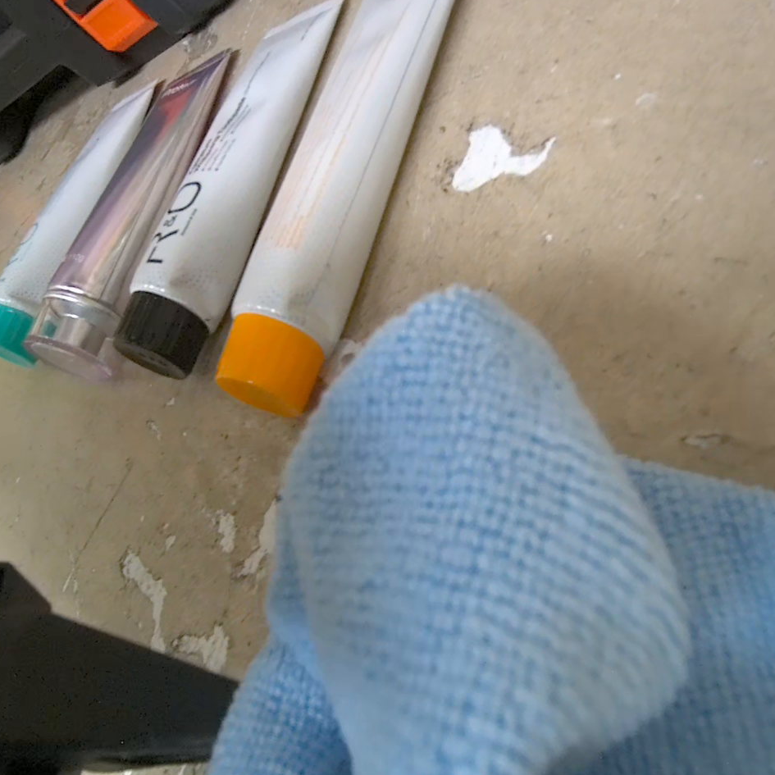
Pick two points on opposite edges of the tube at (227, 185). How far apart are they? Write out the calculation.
Physical span ≈ 16.1 cm
Edges: (146, 366), (308, 10)
Span in pixels = √((308 - 146)² + (366 - 10)²) = 391 px
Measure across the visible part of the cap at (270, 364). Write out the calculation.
Physical span ≈ 2.7 cm
Edges: (225, 347), (315, 381)
Span in pixels = √((315 - 225)² + (381 - 347)²) = 96 px
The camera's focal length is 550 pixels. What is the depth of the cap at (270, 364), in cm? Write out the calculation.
Distance from the camera = focal length × physical span / span in pixels = 550 × 2.7 / 96 = 15.5 cm
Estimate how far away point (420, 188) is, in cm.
17.8
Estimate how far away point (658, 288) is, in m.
0.128
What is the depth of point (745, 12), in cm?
13.4
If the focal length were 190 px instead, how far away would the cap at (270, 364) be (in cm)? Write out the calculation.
Distance from the camera = focal length × physical span / span in pixels = 190 × 2.7 / 96 = 5.3 cm
